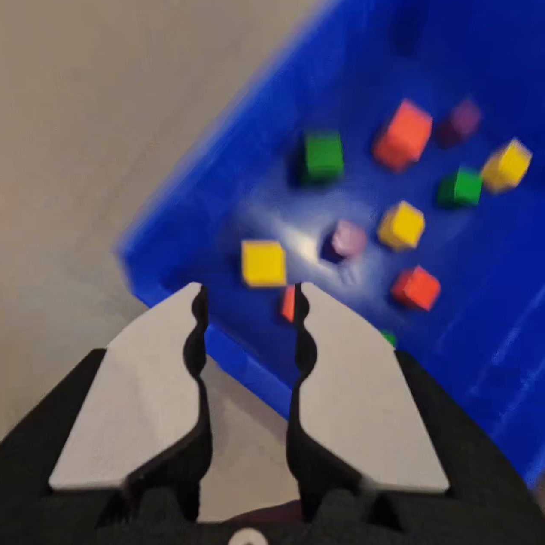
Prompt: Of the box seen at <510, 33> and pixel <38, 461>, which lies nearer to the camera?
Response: Pixel <38, 461>

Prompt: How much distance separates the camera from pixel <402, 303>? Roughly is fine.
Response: About 27 cm

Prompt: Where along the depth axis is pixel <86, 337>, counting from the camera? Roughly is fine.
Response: About 23 cm

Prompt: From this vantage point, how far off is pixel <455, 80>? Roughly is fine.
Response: About 30 cm

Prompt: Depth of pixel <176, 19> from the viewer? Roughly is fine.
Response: About 26 cm

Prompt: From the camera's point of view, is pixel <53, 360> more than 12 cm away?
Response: Yes

